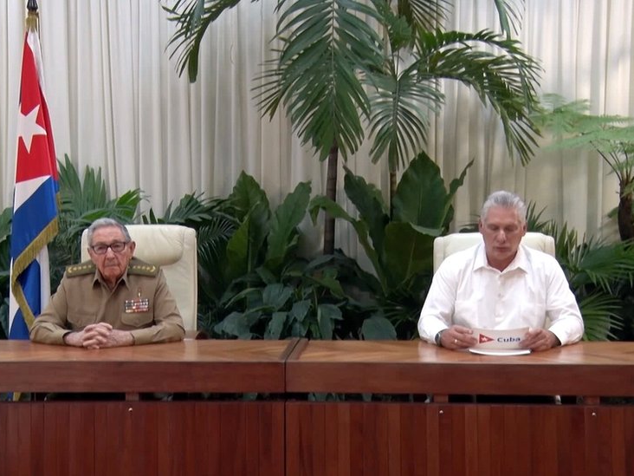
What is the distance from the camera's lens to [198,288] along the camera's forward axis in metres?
4.38

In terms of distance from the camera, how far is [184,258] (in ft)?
10.9

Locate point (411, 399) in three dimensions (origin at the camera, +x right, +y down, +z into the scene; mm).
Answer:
(292, 497, 2265)

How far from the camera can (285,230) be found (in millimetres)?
4167

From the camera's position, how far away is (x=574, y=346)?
248 centimetres

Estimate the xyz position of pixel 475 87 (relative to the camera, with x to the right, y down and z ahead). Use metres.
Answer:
(0.89, -0.84, 4.11)

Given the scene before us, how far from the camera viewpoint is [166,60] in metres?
4.70

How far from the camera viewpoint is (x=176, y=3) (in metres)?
4.62

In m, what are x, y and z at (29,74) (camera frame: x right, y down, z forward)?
(-1.54, -0.87, 3.91)

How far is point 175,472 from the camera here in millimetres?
2134

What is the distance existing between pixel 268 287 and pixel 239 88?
1.42 metres

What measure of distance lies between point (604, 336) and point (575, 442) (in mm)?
1831

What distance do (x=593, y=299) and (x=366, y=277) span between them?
1246 mm

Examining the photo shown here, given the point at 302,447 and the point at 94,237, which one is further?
the point at 94,237

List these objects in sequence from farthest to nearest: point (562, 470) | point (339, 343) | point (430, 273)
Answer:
point (430, 273)
point (339, 343)
point (562, 470)

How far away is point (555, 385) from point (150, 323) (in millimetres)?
1513

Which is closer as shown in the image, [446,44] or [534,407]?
[534,407]

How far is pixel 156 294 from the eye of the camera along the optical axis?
9.22 feet

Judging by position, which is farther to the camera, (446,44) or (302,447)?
(446,44)

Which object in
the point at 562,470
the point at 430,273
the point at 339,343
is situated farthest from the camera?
the point at 430,273

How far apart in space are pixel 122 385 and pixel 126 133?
114 inches

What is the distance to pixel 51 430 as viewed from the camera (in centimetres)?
215

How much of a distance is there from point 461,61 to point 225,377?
2.59 metres
